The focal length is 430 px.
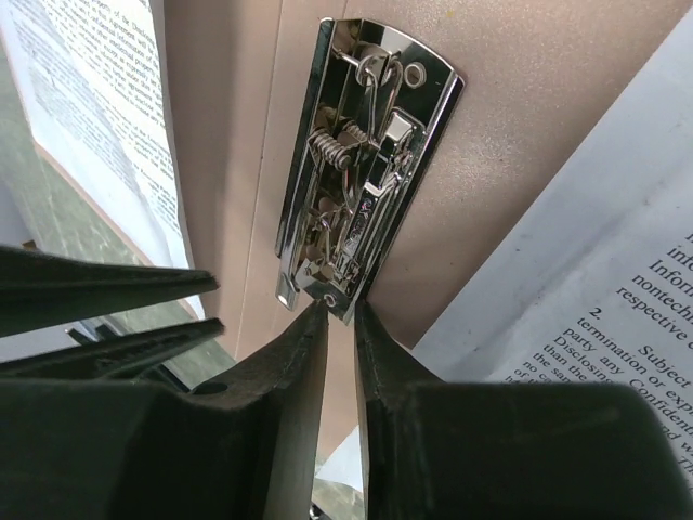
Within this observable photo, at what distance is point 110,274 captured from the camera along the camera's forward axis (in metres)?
0.122

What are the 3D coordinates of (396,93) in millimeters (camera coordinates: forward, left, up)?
(100, -10, 39)

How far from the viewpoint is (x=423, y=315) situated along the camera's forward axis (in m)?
0.130

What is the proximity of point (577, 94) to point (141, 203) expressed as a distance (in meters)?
0.226

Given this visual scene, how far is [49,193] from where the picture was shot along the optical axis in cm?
36.8

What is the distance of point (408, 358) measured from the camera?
9.3 centimetres

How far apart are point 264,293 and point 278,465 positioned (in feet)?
0.421

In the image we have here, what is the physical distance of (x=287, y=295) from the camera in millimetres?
165

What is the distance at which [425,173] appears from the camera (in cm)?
10.6

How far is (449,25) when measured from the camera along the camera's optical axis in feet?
0.286

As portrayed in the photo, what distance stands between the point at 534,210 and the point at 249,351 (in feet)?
0.581

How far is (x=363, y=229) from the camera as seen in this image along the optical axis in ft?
0.409

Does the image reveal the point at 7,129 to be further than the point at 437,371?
Yes

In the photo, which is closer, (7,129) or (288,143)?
(288,143)

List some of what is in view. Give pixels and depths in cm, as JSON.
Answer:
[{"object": "clip", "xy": [362, 163], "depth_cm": 11.4}, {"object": "folder", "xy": [520, 96], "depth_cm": 8.5}]

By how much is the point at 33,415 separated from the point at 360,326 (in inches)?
3.42

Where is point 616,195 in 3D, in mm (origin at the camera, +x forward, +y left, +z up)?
(81, -50, 12)

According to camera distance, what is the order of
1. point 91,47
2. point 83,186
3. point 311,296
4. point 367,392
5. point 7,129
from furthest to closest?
point 7,129 → point 83,186 → point 91,47 → point 311,296 → point 367,392
